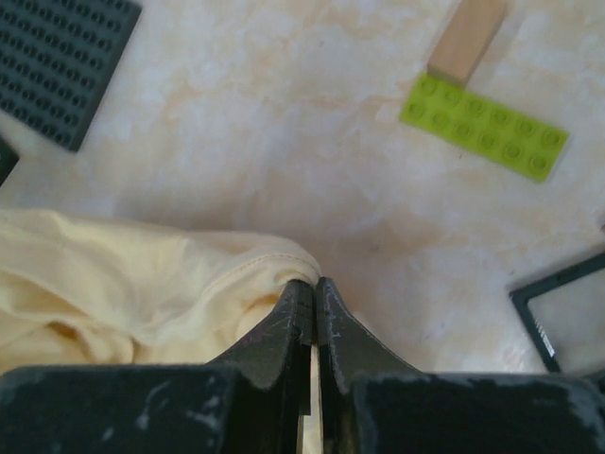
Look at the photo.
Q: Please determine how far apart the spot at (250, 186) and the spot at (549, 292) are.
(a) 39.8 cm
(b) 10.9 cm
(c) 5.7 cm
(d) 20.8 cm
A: (d) 20.8 cm
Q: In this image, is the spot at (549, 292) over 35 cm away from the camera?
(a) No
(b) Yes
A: (a) No
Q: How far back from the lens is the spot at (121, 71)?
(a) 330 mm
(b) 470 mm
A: (a) 330 mm
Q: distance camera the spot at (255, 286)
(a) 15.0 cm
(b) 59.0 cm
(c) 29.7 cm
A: (a) 15.0 cm
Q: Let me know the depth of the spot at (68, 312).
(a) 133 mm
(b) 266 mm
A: (b) 266 mm
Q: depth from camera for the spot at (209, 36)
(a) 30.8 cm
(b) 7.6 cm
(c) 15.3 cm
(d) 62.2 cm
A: (a) 30.8 cm
